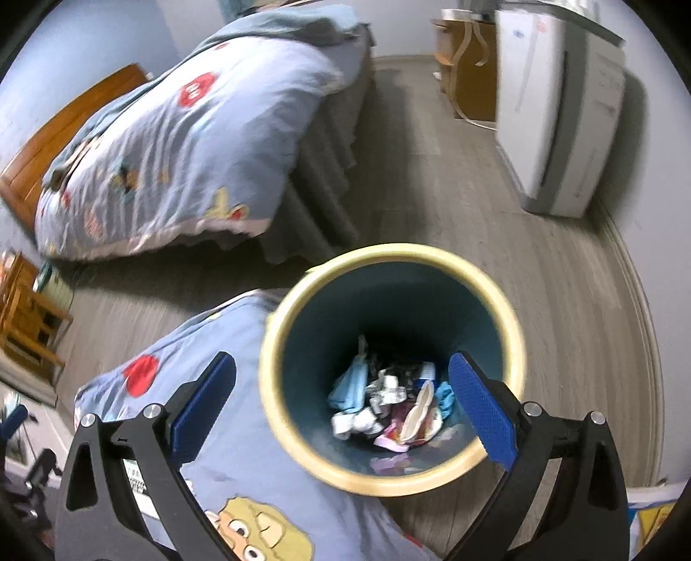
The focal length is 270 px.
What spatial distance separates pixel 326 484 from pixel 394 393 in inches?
7.33

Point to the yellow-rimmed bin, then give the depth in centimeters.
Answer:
(276, 370), 25.3 centimeters

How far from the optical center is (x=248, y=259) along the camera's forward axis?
2.352 feet

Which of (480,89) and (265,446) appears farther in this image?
(480,89)

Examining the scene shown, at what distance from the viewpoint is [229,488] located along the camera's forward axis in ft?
0.682

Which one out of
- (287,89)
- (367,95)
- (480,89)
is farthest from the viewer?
(367,95)

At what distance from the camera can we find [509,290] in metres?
0.510

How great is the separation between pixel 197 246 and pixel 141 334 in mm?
356

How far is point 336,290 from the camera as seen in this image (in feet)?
1.033

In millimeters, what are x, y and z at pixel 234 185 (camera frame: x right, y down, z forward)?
(-121, -110, 267)

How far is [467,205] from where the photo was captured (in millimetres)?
668

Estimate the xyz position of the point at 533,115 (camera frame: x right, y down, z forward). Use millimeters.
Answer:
(479, -421, 434)

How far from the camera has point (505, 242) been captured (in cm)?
57.7

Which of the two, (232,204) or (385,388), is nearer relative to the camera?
(232,204)

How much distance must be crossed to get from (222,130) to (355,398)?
1.304 ft

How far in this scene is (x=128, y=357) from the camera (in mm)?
631

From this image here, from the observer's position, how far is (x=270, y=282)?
0.659 metres

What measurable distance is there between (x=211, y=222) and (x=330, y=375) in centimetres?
27.5
